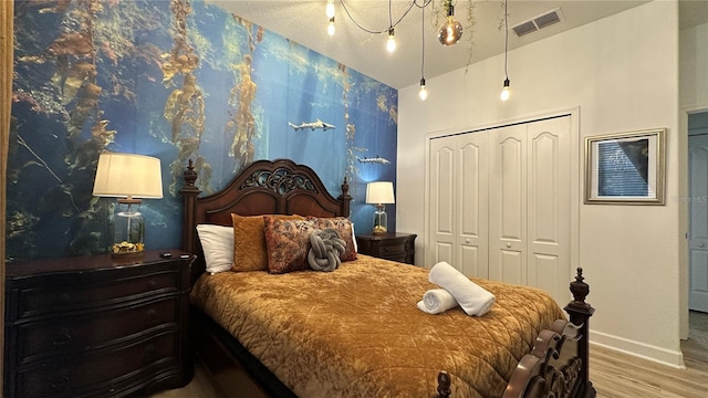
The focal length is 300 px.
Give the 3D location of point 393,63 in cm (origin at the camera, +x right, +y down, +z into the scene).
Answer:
(46, -160, 359)

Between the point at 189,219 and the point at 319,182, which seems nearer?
the point at 189,219

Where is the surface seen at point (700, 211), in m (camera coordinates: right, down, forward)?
(4.17, 0.15, 3.66)

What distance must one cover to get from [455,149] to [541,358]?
2984 millimetres

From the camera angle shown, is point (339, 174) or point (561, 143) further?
point (339, 174)

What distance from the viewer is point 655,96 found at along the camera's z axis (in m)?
2.47

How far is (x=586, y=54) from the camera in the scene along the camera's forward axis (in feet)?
9.26

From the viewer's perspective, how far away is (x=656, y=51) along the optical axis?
2.48 metres

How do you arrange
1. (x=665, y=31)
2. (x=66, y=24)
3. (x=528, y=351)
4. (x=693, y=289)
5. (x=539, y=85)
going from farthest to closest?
(x=693, y=289) > (x=539, y=85) > (x=665, y=31) > (x=66, y=24) > (x=528, y=351)

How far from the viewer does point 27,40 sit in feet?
5.94

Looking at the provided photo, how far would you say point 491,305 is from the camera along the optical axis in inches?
57.6

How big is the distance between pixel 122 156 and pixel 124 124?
1.48ft

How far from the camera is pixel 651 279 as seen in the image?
8.07ft

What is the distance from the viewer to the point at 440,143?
154 inches

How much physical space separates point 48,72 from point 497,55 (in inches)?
152

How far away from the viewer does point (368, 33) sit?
2.99m

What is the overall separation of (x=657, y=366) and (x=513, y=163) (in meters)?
2.02

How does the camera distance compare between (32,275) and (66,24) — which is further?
(66,24)

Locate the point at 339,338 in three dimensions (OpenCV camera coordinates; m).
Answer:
(-0.06, 0.54, 1.18)

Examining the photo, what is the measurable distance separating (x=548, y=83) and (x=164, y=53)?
3486mm

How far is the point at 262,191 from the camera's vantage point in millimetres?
2838

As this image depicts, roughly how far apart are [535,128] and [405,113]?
67.4 inches

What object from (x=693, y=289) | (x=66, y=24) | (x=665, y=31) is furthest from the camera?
(x=693, y=289)
